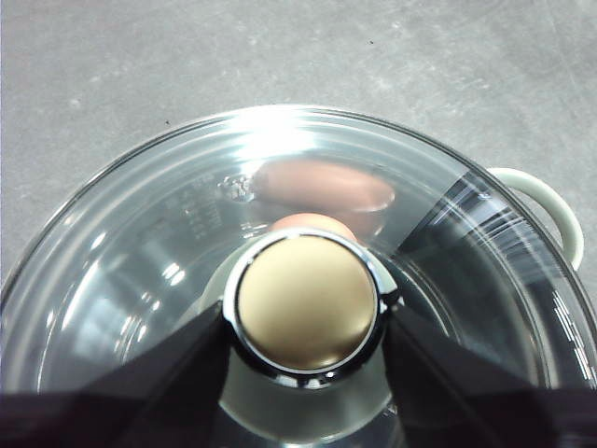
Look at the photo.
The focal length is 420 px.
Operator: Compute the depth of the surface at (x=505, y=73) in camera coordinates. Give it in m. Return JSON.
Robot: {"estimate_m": 0.433}
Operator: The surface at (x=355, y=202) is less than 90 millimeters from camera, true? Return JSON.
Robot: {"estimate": false}
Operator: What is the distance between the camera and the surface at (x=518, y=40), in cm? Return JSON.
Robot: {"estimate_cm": 45.6}
